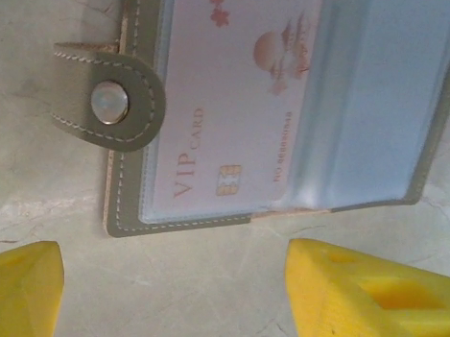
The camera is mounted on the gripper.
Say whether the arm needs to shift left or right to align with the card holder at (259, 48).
right
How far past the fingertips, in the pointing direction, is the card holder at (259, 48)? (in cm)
5.3 cm
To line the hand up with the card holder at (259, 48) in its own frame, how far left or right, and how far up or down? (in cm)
2.9 cm right, 3.8 cm up
